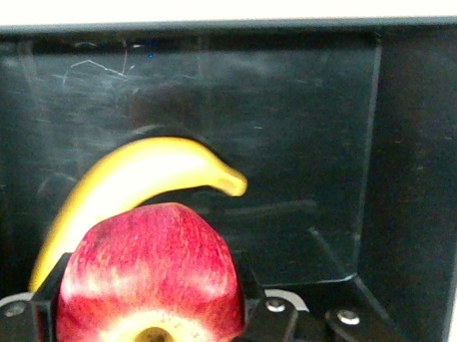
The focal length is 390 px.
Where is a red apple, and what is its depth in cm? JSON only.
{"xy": [150, 278], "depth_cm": 12.0}
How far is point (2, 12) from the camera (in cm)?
27.5
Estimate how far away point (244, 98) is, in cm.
30.0
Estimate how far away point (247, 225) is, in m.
0.33
